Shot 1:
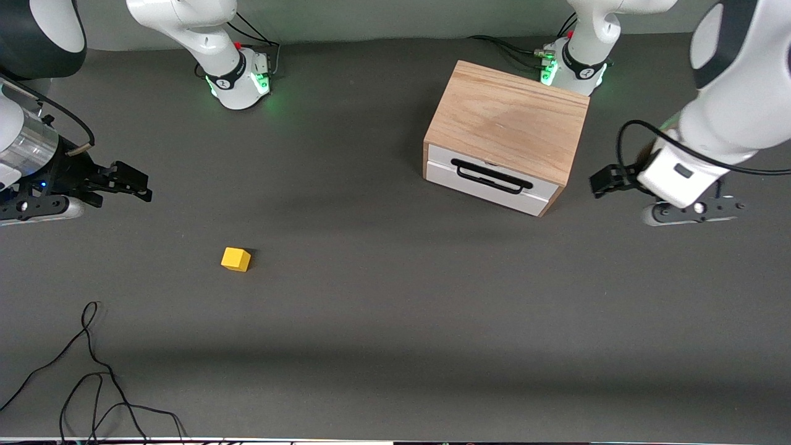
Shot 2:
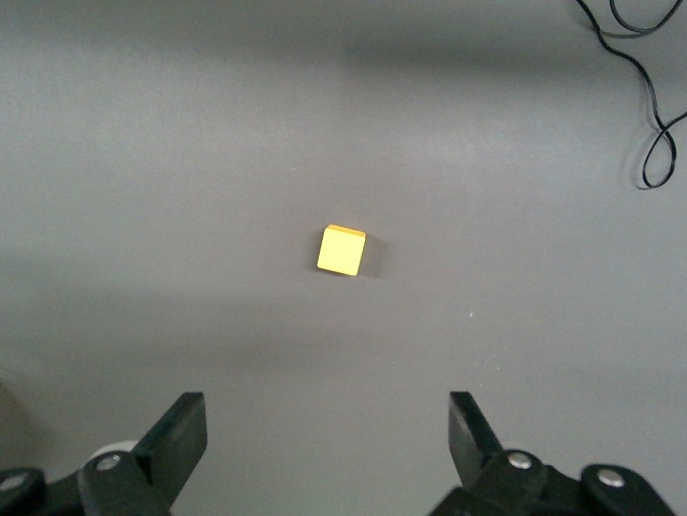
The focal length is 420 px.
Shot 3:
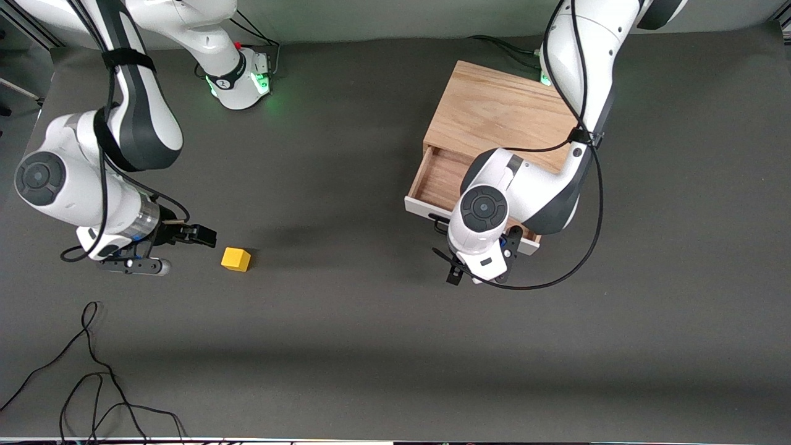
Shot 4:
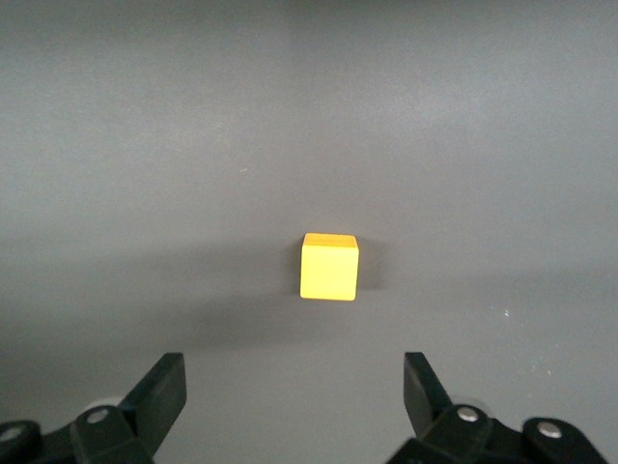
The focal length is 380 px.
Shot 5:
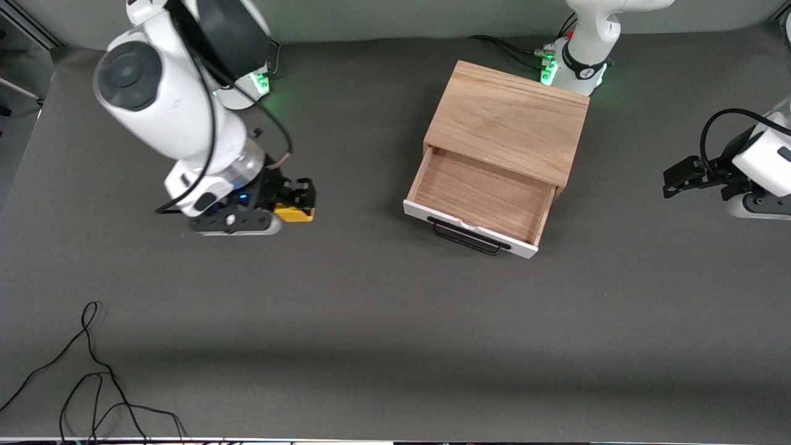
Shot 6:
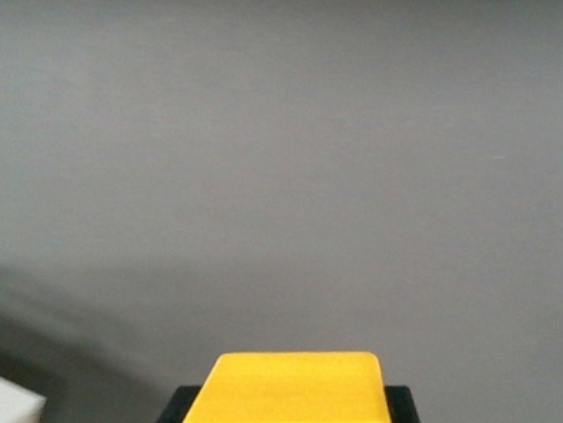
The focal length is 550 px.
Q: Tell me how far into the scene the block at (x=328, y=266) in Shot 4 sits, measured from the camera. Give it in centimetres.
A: It's roughly 33.4 cm from the lens.
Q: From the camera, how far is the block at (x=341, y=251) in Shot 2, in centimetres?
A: 51.0 cm.
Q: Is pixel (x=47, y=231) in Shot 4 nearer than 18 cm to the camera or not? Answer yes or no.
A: No.
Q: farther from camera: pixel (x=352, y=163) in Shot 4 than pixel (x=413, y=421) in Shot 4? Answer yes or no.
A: Yes.
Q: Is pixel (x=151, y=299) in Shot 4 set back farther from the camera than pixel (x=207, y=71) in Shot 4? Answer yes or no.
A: Yes.
